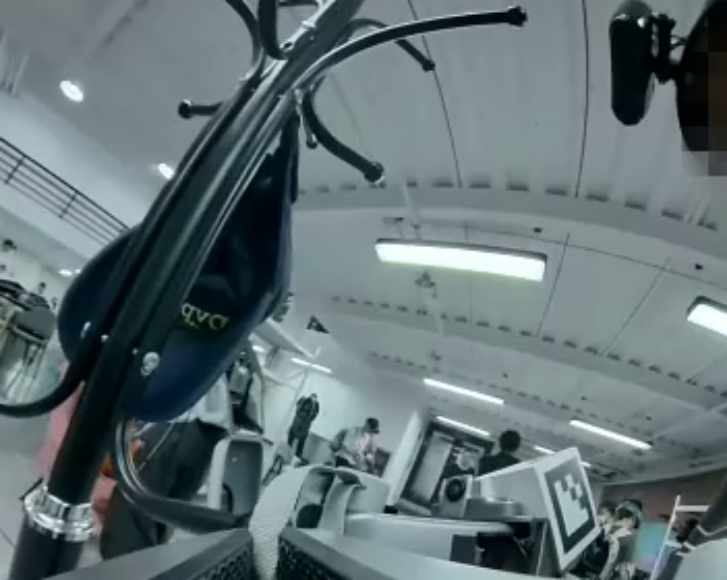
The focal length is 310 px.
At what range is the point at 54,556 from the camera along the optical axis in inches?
3.27

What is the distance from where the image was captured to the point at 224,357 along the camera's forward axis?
196mm

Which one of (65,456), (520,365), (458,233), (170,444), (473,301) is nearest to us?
(65,456)

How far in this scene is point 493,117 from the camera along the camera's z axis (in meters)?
1.719

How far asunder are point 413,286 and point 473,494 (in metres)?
3.337

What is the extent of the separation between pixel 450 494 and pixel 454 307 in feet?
11.452

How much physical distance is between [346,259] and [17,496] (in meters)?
3.449

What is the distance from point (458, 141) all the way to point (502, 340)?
2336mm

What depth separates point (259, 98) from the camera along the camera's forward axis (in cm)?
24.2

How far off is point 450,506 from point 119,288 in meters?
0.276

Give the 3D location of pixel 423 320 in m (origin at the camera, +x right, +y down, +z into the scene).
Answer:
(0.729, 0.347, 3.925)

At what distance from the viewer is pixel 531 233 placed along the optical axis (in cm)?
229.9

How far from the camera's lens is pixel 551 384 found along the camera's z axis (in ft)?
13.215

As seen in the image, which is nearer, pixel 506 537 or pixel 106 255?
pixel 506 537

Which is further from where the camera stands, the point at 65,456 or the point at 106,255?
the point at 106,255

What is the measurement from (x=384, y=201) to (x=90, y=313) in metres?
2.363

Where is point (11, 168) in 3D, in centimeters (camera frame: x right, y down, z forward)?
(-662.1, -312.3, 386.3)

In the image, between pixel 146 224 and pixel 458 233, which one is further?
pixel 458 233

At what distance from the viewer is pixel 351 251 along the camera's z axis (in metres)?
3.310

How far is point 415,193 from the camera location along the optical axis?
7.617ft

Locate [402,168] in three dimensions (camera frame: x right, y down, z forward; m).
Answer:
(0.287, -0.829, 2.252)

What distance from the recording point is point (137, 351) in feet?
0.492

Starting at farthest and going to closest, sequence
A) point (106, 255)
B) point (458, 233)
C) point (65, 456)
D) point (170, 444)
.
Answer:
point (458, 233) → point (170, 444) → point (106, 255) → point (65, 456)
